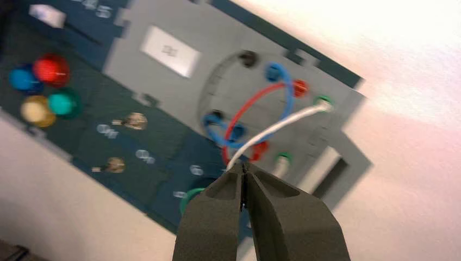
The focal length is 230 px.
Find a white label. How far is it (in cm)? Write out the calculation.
Position in the image: (162, 46)
Endpoints: (145, 36), (195, 66)
Span in pixels = √((195 - 145)² + (66 - 36)²) = 58 px
Actual span ≈ 5.1 cm
Depth = focal length · actual span / span in pixels = 230 · 5.1 / 58 = 20.2 cm
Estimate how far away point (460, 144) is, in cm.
24.2
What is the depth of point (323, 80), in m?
0.18
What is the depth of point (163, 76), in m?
0.20
